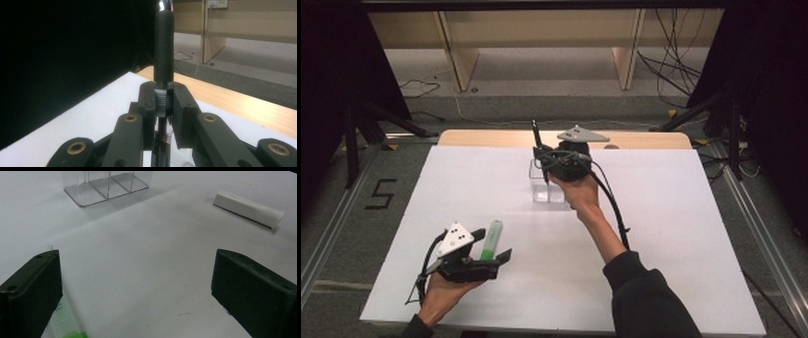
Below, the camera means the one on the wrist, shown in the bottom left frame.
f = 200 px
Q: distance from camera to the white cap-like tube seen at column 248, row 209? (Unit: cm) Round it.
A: Close to 28cm.
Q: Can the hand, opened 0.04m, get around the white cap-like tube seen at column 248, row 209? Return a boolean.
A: true
